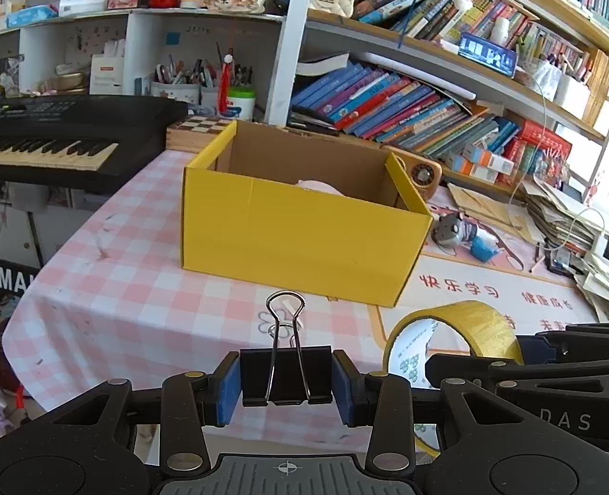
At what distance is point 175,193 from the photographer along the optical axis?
0.50m

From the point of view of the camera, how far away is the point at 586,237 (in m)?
0.69

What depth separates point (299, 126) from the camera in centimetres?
80.9

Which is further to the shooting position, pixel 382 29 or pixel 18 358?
pixel 382 29

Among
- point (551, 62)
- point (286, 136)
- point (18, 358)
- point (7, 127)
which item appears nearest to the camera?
point (18, 358)

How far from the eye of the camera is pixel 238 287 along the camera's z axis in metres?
0.36

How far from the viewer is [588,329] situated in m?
0.15

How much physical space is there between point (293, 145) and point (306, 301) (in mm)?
245

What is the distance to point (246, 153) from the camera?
0.51 metres

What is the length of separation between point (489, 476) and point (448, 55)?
87.1cm

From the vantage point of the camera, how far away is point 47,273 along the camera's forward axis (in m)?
0.31

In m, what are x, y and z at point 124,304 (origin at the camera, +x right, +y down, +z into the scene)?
(-0.172, 0.052, 0.301)

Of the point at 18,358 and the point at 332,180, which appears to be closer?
the point at 18,358

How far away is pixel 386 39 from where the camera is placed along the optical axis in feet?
2.26

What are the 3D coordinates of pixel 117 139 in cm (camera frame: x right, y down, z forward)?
(-36.3, -22.0, 60.0)

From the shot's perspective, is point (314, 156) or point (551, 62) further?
point (551, 62)

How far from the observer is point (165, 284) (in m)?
0.34

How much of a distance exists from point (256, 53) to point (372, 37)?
14.16 inches

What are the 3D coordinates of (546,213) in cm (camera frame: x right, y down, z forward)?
(59.0, -9.4, 70.9)

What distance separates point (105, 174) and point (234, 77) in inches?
21.16

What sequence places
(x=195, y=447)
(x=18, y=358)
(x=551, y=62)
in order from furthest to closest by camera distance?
1. (x=551, y=62)
2. (x=18, y=358)
3. (x=195, y=447)

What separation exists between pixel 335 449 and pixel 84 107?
863mm

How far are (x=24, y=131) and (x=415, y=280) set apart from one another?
0.84 m
